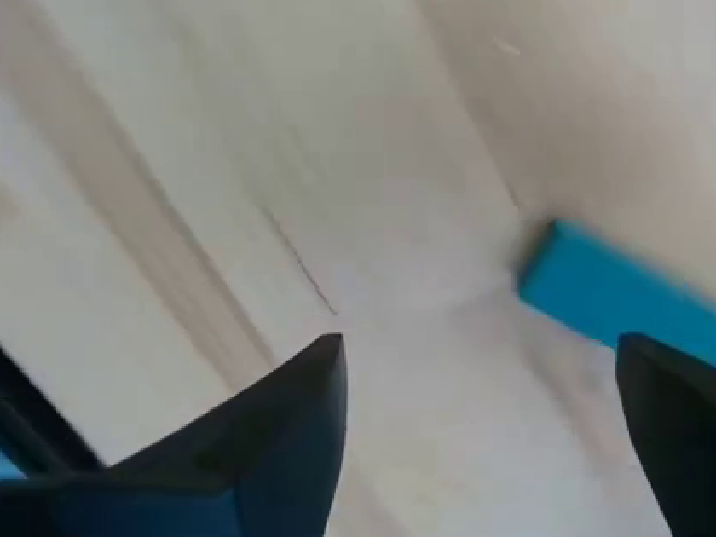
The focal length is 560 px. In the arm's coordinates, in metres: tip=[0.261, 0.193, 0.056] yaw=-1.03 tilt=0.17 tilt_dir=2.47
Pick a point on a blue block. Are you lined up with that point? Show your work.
Blue block: pixel (592, 287)
Where the gripper would land: (505, 249)
Error right in the image ≈ 0.025 m
Error up in the image ≈ -0.008 m
Image right, in the arm's axes = (cos(yaw), sin(yaw)) = (cos(-1.03), sin(-1.03)) = (0.515, -0.857)
Image up, in the arm's axes = (-sin(yaw), cos(yaw)) = (0.857, 0.515)
Move = error right × image right + error up × image up = 0.025 × (0.515, -0.857) + (-0.008) × (0.857, 0.515) = (0.006, -0.026) m
Goal = tip + move = (0.261, 0.193) + (0.006, -0.026) = (0.267, 0.167) m
Distance to move = √(0.006² + (-0.026)²) = 0.027 m
Lined up (within 0.02 m)? 0.027 ≥ 0.02, so no
